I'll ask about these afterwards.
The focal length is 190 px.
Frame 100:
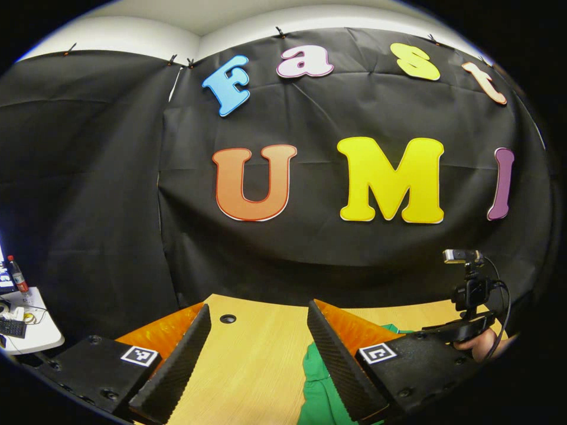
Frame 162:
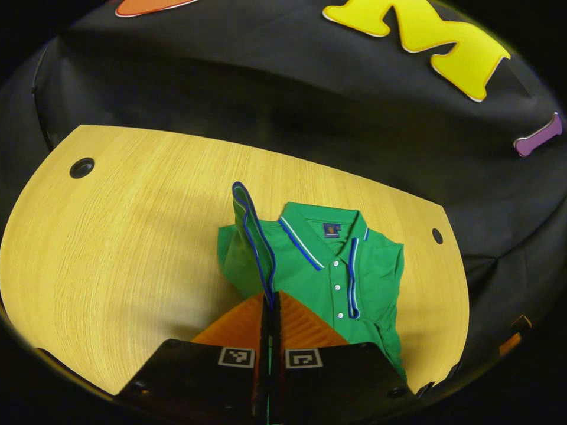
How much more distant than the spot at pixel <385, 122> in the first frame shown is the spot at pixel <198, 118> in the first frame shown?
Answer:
That's about 114mm.
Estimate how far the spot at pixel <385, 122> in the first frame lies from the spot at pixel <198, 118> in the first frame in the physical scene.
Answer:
About 628mm apart.
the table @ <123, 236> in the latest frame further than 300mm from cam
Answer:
No.
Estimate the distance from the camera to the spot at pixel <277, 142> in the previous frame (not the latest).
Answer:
Somewhere near 533mm.
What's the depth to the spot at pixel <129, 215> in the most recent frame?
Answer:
Looks like 197mm.
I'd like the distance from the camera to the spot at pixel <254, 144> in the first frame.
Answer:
545mm from the camera.
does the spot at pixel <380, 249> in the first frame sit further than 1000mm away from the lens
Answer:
No.
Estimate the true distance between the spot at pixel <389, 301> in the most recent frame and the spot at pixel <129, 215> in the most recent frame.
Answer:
I get 439mm.
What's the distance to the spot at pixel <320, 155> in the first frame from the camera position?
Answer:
Its depth is about 515mm.
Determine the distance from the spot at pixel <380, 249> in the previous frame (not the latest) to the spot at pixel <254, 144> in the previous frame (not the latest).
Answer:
Roughly 536mm.
